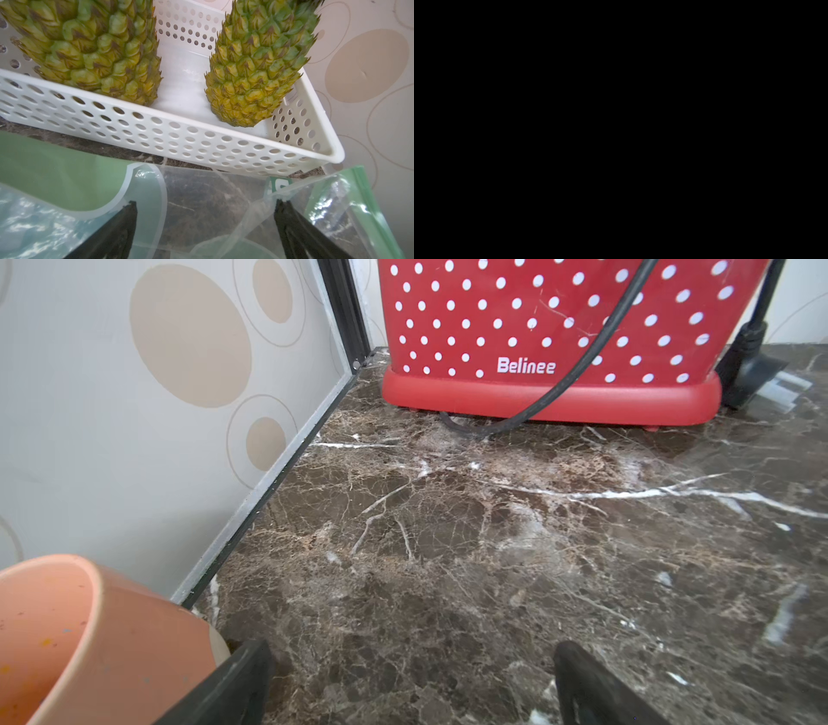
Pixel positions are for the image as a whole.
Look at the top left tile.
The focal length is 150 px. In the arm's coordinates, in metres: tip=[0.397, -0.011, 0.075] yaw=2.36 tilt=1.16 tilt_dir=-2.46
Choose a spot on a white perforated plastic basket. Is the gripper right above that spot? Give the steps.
White perforated plastic basket: pixel (156, 134)
Going straight down, the gripper lands at: (191, 226)
Gap right in the image ≈ -0.044 m
Gap up in the image ≈ 0.057 m
Image right, in the arm's axes = (cos(yaw), sin(yaw)) = (cos(2.36), sin(2.36)) = (-0.710, 0.704)
Image up, in the arm's axes = (-sin(yaw), cos(yaw)) = (-0.704, -0.710)
Move = gap right * image right + gap up * image up = -0.044 * (-0.710, 0.704) + 0.057 * (-0.704, -0.710) = (-0.009, -0.071) m
Goal = tip + move = (0.397, -0.011) + (-0.009, -0.071) = (0.388, -0.082) m
Length of the move = sqrt((-0.009)^2 + (-0.071)^2) = 0.072 m
Lined up (within 0.02 m)? 0.072 >= 0.02, so no
